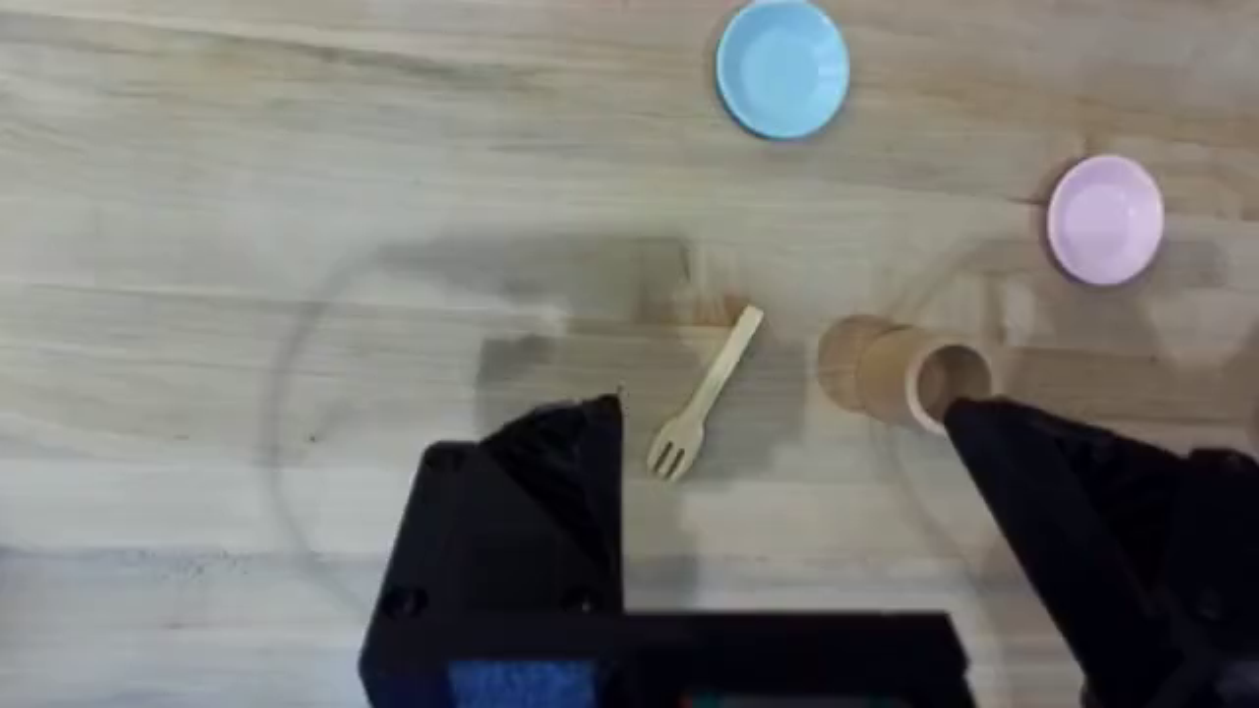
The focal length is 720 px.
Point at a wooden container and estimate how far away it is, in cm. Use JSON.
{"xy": [903, 370], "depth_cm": 38.9}
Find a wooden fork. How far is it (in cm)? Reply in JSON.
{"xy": [707, 396], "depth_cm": 42.8}
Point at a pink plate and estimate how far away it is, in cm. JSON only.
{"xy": [1102, 219], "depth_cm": 45.4}
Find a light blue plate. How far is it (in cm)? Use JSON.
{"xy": [785, 69], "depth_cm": 42.0}
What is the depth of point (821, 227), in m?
0.433
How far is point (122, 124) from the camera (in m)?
0.376
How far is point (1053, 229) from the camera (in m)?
0.442
